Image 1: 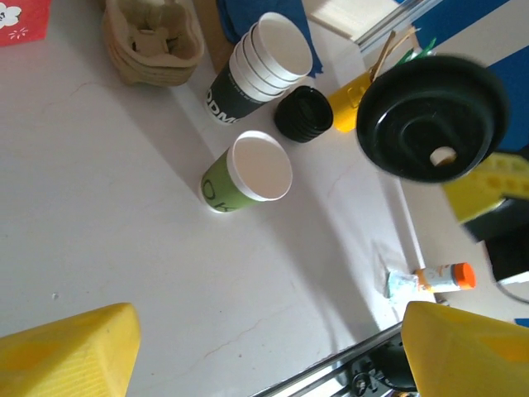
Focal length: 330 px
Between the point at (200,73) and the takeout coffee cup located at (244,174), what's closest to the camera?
takeout coffee cup located at (244,174)

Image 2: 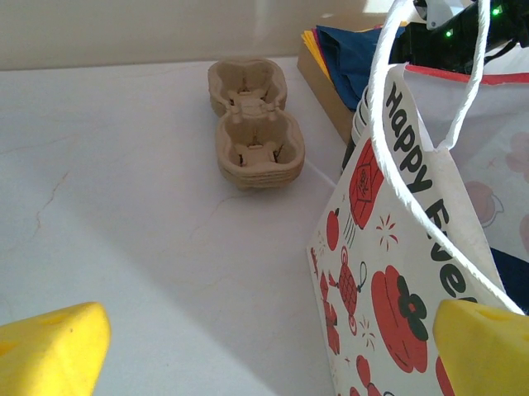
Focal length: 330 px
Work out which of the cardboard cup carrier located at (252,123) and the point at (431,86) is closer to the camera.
point at (431,86)

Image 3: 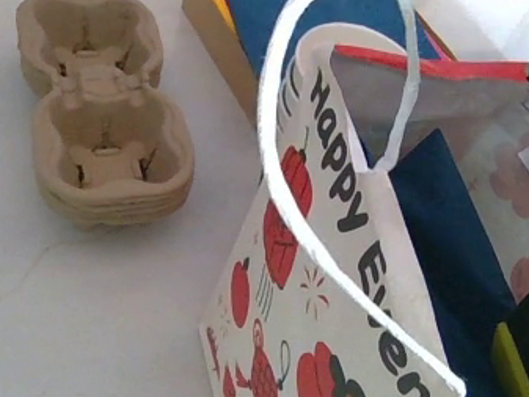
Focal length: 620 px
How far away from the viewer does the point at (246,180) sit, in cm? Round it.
52

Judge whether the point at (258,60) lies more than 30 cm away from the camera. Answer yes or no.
Yes

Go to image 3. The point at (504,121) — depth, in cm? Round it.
29

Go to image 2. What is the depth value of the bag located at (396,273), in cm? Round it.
17

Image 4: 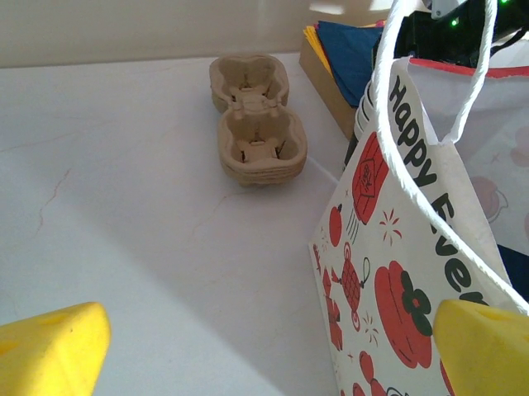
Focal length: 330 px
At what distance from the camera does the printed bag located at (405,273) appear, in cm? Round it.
17

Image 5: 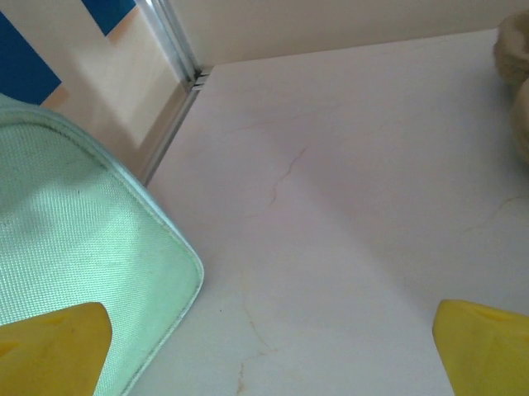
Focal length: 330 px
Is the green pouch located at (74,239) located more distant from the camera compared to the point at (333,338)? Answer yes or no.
No

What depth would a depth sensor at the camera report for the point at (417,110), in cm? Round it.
39

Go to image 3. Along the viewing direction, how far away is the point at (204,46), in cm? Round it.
61

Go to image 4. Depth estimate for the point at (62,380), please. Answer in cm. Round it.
8

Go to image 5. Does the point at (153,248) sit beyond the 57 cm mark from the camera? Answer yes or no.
No

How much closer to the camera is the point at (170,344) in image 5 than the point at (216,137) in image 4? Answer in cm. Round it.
19

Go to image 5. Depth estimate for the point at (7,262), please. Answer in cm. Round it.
16

